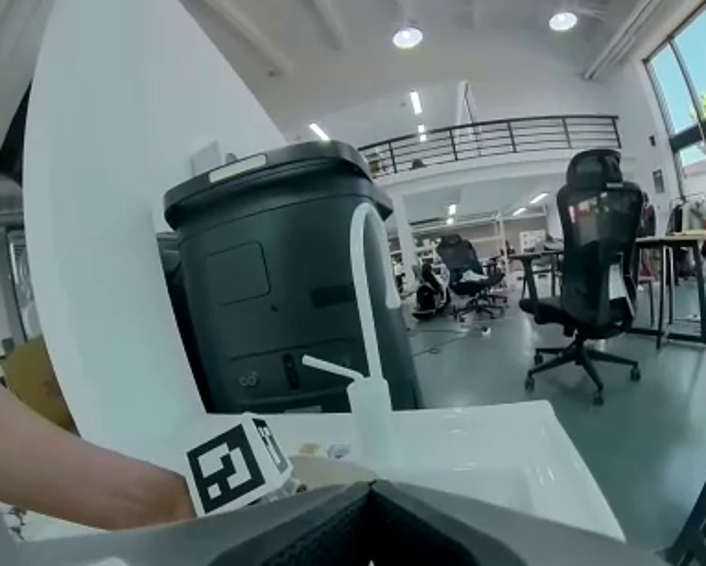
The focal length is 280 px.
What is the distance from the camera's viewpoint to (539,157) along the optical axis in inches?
183.40

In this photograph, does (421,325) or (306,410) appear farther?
(421,325)

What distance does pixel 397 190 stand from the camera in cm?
565.2

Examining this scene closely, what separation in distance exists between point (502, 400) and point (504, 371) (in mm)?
402

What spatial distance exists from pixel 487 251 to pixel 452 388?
427.9 centimetres

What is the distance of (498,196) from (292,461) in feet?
20.201

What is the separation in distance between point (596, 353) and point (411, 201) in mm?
4955

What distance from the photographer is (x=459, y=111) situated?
17.252ft

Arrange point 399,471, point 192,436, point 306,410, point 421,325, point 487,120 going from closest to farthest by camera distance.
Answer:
point 399,471, point 192,436, point 306,410, point 421,325, point 487,120

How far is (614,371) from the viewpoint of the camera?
3.887 ft

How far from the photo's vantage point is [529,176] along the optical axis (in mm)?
4785

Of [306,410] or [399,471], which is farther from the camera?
[306,410]

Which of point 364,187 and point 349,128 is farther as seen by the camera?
point 349,128

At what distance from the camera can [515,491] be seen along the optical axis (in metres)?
0.236

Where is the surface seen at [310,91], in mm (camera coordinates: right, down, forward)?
(-814, -3638, 4957)

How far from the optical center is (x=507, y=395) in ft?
4.310

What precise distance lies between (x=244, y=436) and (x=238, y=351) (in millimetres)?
488

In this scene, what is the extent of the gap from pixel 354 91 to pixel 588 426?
607.6 cm

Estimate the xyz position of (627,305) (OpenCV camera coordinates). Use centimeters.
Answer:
(128.9, 3.3, 97.6)

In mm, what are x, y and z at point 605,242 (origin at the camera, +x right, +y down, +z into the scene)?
(1082, -234, 965)

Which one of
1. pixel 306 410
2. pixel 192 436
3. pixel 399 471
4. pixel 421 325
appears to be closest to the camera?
pixel 399 471

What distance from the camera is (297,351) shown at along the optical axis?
0.608 meters

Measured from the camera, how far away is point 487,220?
534.9 centimetres
